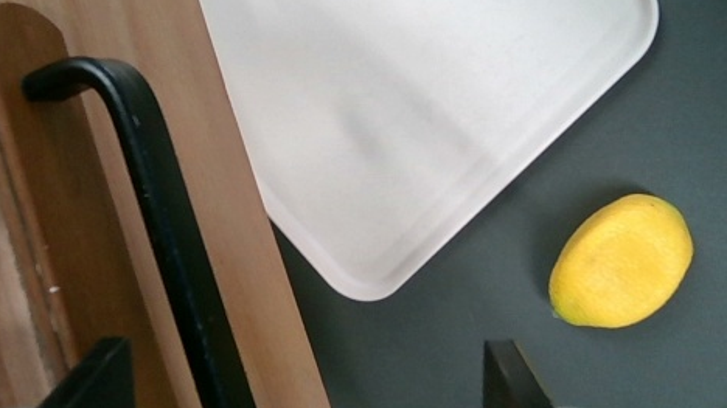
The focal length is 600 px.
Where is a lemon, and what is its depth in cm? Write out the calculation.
Position in the image: (622, 264)
Edge pixels: (566, 320), (677, 209)
Span in the image = sqrt((677 - 566)^2 + (320 - 209)^2) = 157 px
Real span: about 8.3 cm
Depth = focal length * real span / span in the image = 600 * 8.3 / 157 = 31.7 cm
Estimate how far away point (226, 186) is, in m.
0.265
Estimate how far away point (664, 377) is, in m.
0.346
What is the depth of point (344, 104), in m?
0.401
